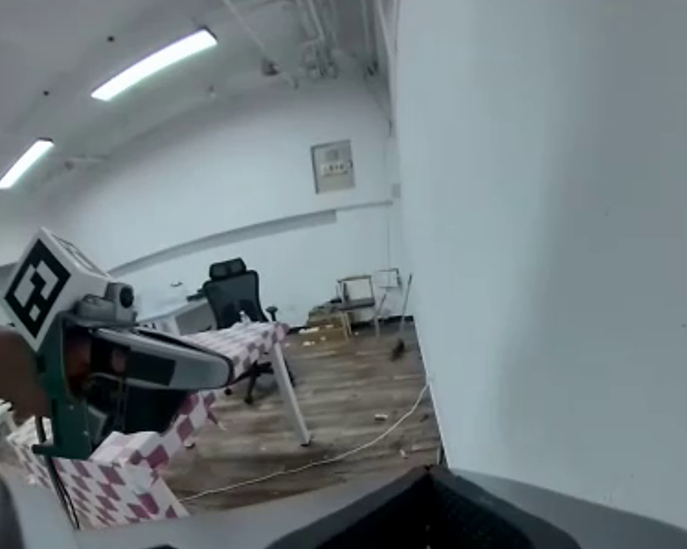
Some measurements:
Depth check: which is nearer the camera, point (x=625, y=111) or point (x=344, y=245)? Answer: Should be point (x=625, y=111).
in the picture how much farther away point (x=199, y=257) is than point (x=544, y=369) Answer: Point (x=199, y=257) is farther by 134.4 in.
How far from the camera would you say point (x=539, y=375) is? Answer: Roughly 7.4 in.
For this image, determine the depth of point (x=480, y=133). Answer: Roughly 11.8 in.
Can you tell how far point (x=309, y=144) is from the camera? Answer: Roughly 127.0 in from the viewpoint.
How far apart, point to point, are point (x=625, y=111) and point (x=199, y=257)? Answer: That's roughly 158.1 in.
How long would a straight line from point (x=539, y=375) to point (x=480, y=133) be? Answer: It comes to 11.3 in.
